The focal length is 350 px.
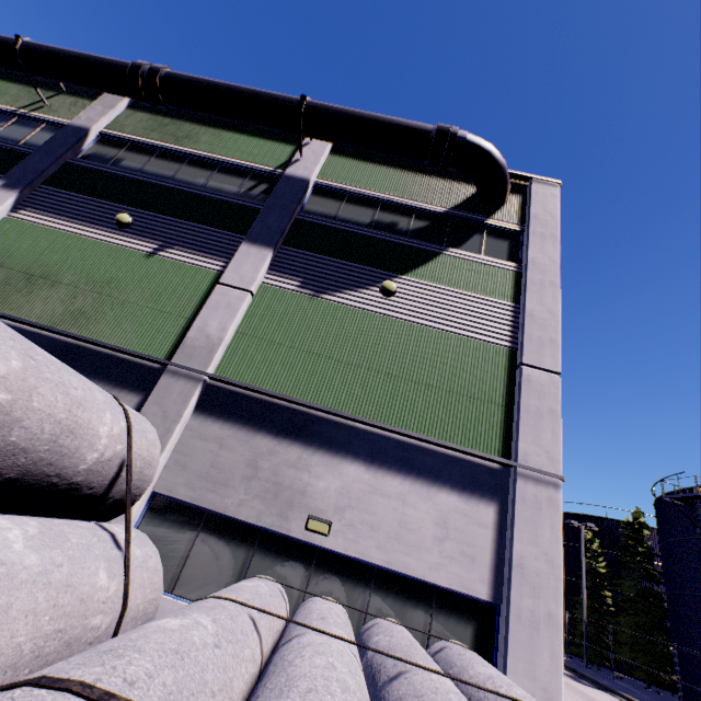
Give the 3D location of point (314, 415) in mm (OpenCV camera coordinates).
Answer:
(-802, 1468, 7895)

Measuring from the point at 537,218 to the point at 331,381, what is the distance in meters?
8.50

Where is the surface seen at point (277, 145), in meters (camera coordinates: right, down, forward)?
(-2.61, -7.37, 12.58)

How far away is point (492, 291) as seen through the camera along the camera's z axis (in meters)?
9.84

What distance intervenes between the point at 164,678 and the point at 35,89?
60.9 feet

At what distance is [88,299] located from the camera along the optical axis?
907 centimetres

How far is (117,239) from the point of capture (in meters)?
10.1

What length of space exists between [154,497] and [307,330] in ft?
16.0

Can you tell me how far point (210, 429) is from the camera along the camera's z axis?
763 cm

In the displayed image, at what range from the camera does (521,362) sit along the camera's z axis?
859cm

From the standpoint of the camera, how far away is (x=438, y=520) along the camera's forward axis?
6.99 metres

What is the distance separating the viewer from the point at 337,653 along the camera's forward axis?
3105mm

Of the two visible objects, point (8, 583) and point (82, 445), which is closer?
point (8, 583)

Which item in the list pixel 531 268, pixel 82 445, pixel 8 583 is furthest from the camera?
pixel 531 268

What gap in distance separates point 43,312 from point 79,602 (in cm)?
792

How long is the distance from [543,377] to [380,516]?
5035 mm

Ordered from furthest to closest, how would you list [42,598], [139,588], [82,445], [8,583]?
1. [139,588]
2. [82,445]
3. [42,598]
4. [8,583]

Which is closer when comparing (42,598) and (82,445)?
(42,598)

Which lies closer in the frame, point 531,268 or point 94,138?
point 531,268

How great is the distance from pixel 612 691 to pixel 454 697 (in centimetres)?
2631

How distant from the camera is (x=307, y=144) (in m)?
12.3

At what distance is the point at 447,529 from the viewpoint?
693cm

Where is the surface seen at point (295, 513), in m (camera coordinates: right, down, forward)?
(-1.09, 3.22, 6.93)
